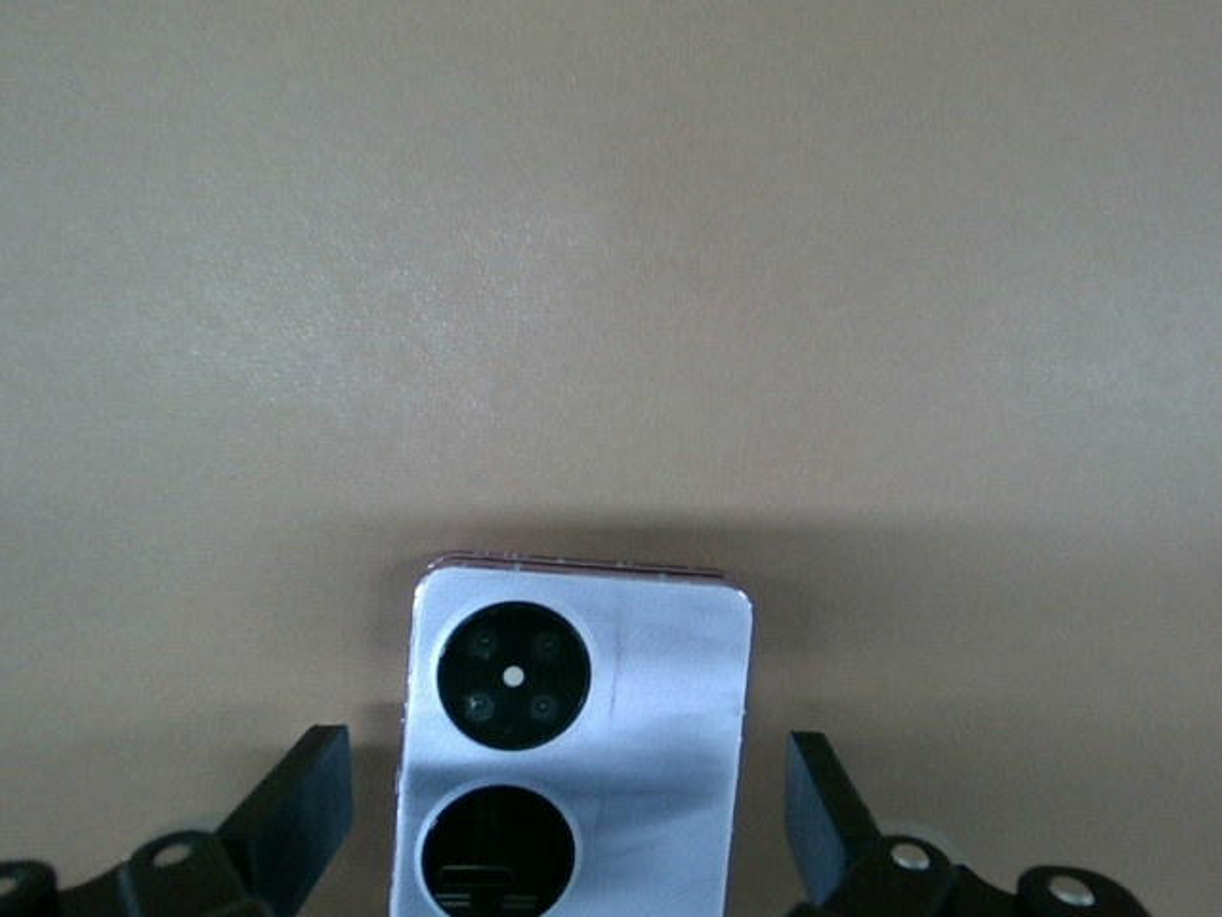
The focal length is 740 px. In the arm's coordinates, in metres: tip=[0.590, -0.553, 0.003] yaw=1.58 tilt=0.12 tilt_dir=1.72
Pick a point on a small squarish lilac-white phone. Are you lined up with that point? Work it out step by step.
Small squarish lilac-white phone: pixel (579, 688)
Spot straight below the gripper: (570, 746)
Gap right in the picture ≈ 0.001 m
Gap up in the picture ≈ 0.019 m
Picture right, in the arm's axes = (cos(yaw), sin(yaw)) = (cos(1.58), sin(1.58)) = (-0.009, 1.000)
Picture up, in the arm's axes = (-sin(yaw), cos(yaw)) = (-1.000, -0.009)
Move = gap right × picture right + gap up × picture up = 0.001 × (-0.009, 1.000) + 0.019 × (-1.000, -0.009) = (-0.019, 0.001) m
New position = tip + move = (0.590, -0.553) + (-0.019, 0.001) = (0.571, -0.552) m
Length of the move = √((-0.019)² + 0.001²) = 0.019 m
Lined up (within 0.02 m)? 0.019 < 0.02, so yes
